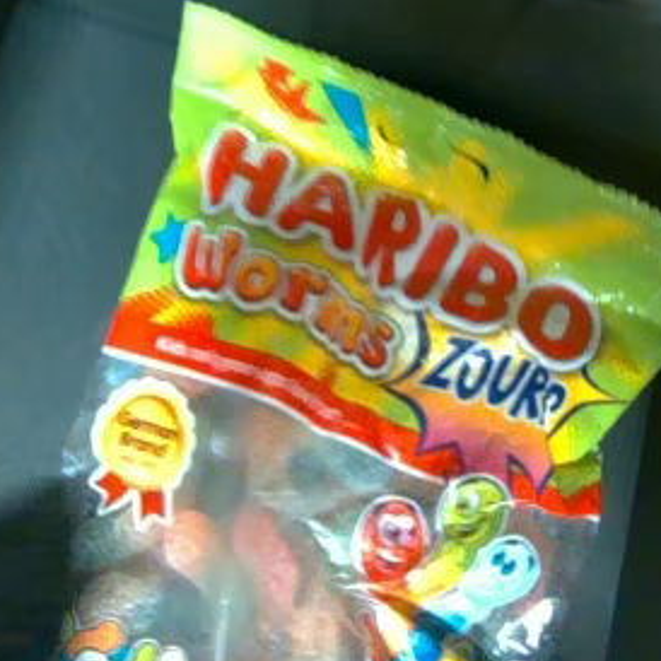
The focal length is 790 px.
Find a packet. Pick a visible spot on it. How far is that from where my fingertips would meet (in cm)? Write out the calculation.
Where the fingertips would meet: pixel (398, 536), depth ~ 9.5 cm
Packet: pixel (411, 305), depth ~ 18.9 cm
Forward = object depth - fingertip depth = 18.9 - 9.5 = 9.4 cm
Right of the fingertips ~ 0.3 cm
Down from the fingertips ~ -2.1 cm
Distance = sqrt(forward**2 + right**2 + down**2) = sqrt(9.4**2 + 0.3**2 + (-2.1)**2) = 9.6 cm
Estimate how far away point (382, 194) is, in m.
0.193
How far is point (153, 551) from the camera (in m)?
0.167
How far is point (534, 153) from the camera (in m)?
0.191
